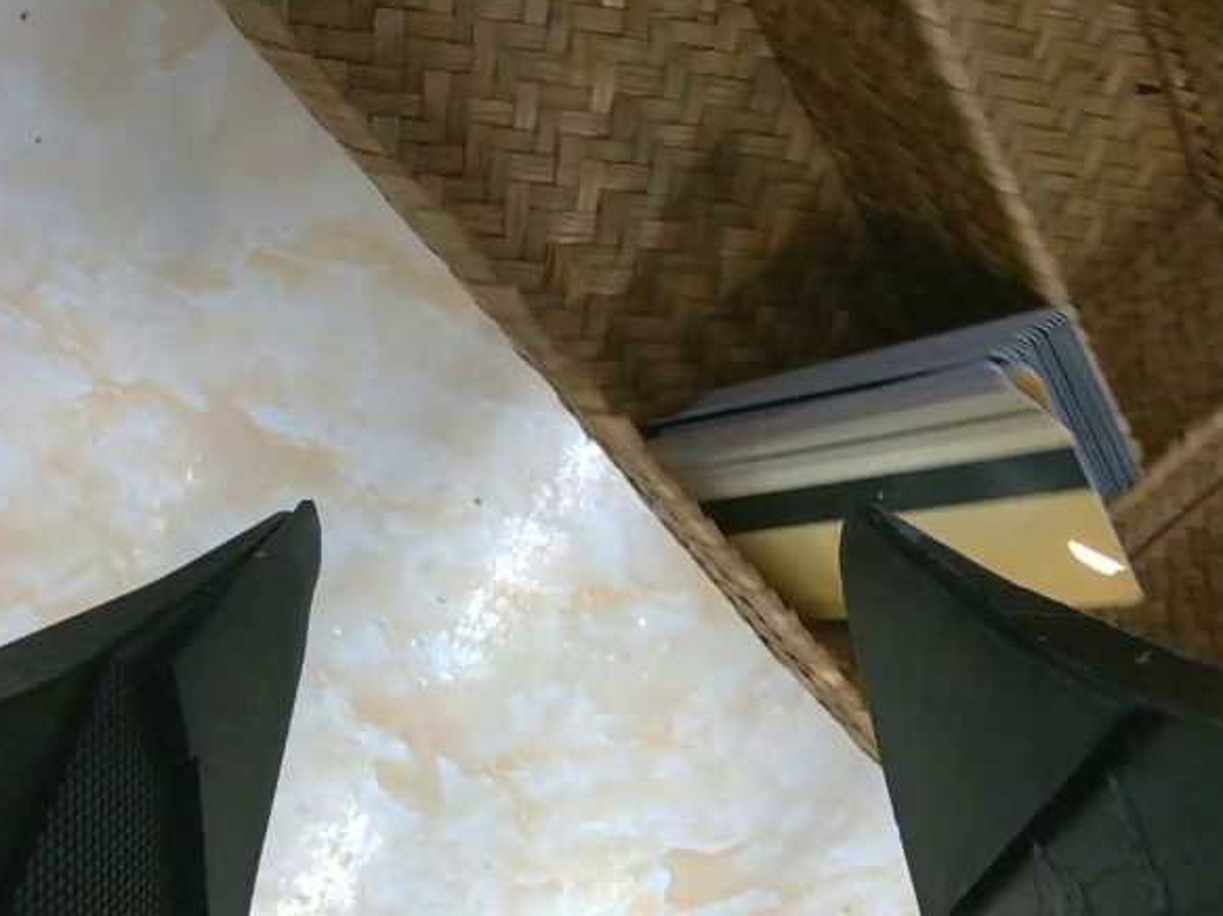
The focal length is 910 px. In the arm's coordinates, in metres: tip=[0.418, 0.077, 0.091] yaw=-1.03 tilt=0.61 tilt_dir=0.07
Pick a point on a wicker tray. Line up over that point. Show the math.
Wicker tray: pixel (763, 139)
Going straight down, the gripper lands at: (485, 398)
Gap right in the picture ≈ 0.065 m
Gap up in the picture ≈ 0.059 m
Picture right, in the arm's axes = (cos(yaw), sin(yaw)) = (cos(-1.03), sin(-1.03)) = (0.515, -0.857)
Picture up, in the arm's axes = (-sin(yaw), cos(yaw)) = (0.857, 0.515)
Move = gap right × picture right + gap up × picture up = 0.065 × (0.515, -0.857) + 0.059 × (0.857, 0.515) = (0.084, -0.025) m
Target = tip + move = (0.418, 0.077) + (0.084, -0.025) = (0.502, 0.052) m
Length of the move = √(0.084² + (-0.025)²) = 0.088 m
Already lined up (within 0.02 m)? 0.088 ≥ 0.02, so no
